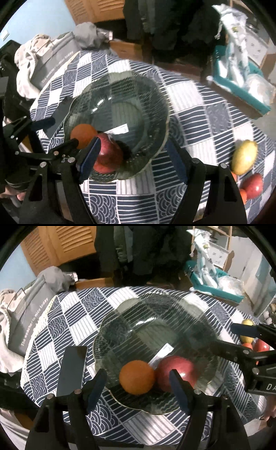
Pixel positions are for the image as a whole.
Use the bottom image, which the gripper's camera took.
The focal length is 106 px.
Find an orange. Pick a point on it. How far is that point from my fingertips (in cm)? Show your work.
Where the fingertips would meet: at (137, 369), depth ≈ 13.1 cm
Orange: at (136, 377), depth ≈ 15.8 cm
Forward = object depth − fingertip depth = 15.8 − 13.1 = 2.7 cm
Right of the fingertips ≈ -0.1 cm
Down from the fingertips ≈ 2.0 cm
Distance = √(forward² + right² + down²) = √(2.7² + (-0.1)² + 2.0²) = 3.4 cm
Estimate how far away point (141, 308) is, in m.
0.261
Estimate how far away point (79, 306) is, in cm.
29.7
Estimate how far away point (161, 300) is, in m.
0.238
